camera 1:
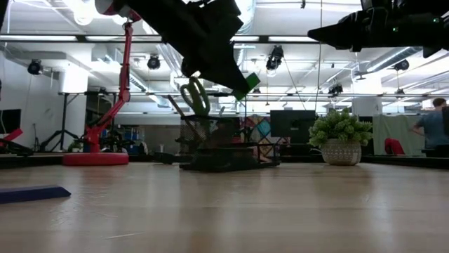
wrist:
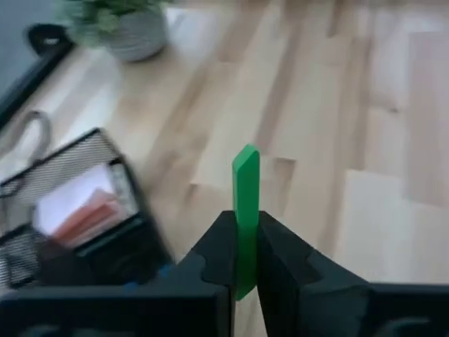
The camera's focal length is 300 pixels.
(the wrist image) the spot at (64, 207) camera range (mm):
254
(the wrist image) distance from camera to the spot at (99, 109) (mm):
365
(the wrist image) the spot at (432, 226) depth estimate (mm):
226
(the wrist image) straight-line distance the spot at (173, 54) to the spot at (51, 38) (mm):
198
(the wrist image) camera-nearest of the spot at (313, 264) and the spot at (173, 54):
spot at (313, 264)
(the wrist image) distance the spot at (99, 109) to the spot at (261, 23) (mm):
241
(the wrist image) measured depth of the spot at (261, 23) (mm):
411
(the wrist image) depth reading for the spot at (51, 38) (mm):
440
